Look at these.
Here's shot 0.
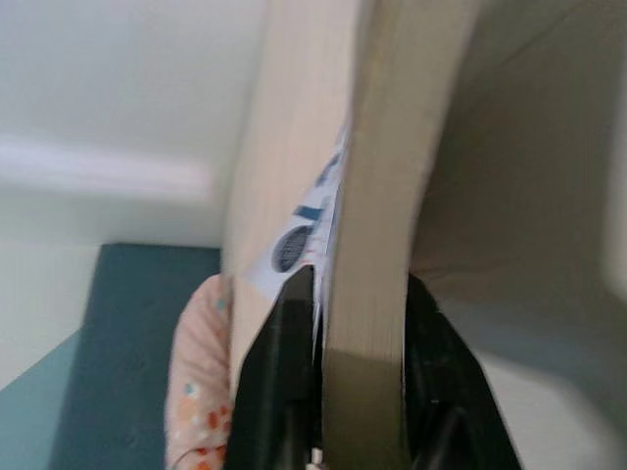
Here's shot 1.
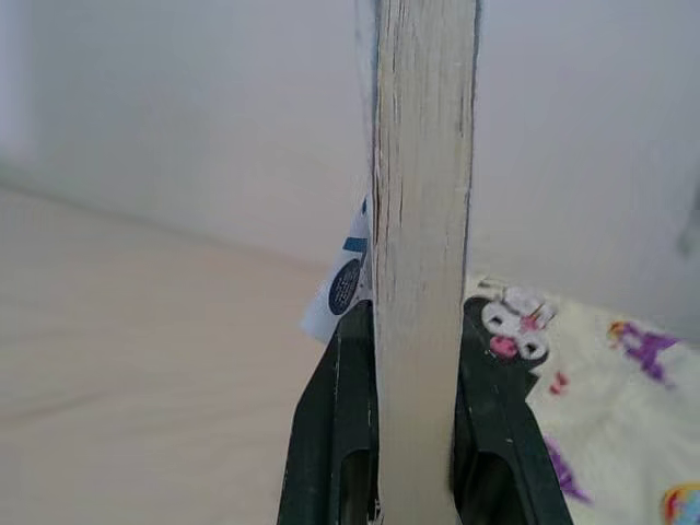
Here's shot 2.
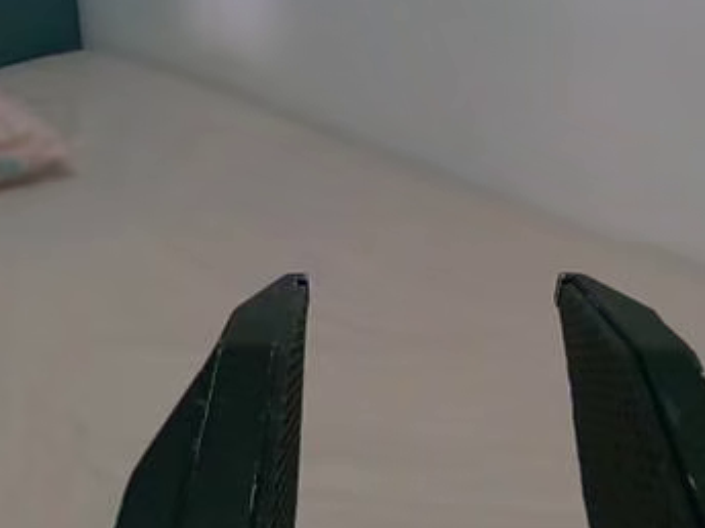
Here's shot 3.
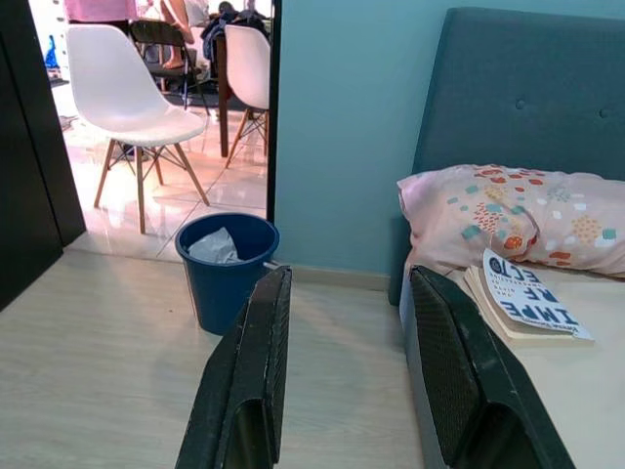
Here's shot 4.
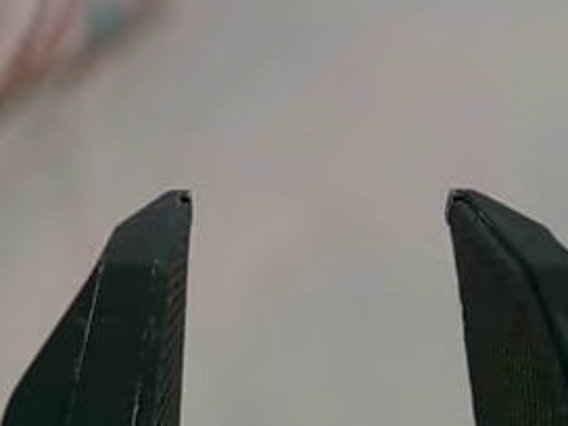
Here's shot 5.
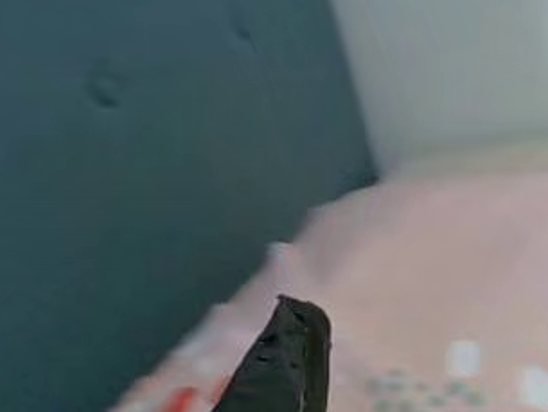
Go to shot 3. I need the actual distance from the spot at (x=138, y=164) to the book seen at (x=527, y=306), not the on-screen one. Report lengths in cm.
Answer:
137.7 centimetres.
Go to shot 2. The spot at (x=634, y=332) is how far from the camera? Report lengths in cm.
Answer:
8.9 centimetres.
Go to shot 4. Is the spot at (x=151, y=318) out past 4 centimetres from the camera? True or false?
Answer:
True.
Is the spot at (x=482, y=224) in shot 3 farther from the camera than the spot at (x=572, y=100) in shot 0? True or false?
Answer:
True.
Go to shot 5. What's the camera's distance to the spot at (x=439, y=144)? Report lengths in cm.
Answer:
95.7 centimetres.
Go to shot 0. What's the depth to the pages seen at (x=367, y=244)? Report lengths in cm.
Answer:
6.7 centimetres.
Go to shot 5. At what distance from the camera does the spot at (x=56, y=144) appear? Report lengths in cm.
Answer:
54.5 centimetres.
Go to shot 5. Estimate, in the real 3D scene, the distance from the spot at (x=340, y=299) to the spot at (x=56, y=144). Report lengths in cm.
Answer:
25.0 centimetres.
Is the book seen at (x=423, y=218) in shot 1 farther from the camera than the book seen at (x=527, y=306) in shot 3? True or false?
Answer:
False.
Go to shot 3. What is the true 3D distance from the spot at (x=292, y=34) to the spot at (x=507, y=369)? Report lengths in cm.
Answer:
110.9 centimetres.
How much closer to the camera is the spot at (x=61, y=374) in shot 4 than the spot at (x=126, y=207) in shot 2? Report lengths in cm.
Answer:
87.8 centimetres.
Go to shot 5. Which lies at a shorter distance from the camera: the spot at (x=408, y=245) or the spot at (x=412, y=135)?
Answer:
The spot at (x=408, y=245).
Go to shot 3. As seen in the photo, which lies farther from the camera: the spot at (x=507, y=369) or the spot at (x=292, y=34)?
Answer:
The spot at (x=292, y=34).
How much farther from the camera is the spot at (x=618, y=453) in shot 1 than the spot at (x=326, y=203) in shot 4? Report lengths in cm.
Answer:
9.7 centimetres.
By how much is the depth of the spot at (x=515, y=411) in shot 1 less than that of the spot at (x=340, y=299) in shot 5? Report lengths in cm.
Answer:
34.4 centimetres.
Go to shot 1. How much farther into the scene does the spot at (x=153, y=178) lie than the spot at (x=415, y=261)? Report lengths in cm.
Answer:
84.0 centimetres.
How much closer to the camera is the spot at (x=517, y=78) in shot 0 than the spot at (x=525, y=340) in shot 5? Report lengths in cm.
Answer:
24.4 centimetres.
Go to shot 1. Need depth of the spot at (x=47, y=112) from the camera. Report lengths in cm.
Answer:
90.2 centimetres.
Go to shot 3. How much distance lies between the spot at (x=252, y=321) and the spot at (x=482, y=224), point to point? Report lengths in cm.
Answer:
80.2 centimetres.
